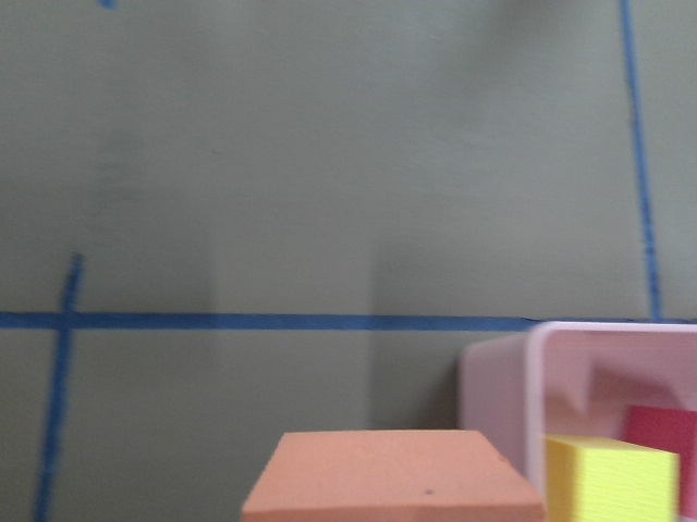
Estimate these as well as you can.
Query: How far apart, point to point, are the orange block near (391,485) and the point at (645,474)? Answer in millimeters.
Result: 230
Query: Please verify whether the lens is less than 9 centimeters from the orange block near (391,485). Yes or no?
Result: No
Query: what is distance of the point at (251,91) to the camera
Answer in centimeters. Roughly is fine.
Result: 34
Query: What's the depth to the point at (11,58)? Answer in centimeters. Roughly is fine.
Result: 31
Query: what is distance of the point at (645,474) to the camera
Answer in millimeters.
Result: 278
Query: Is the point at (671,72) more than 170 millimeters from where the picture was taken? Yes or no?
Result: Yes
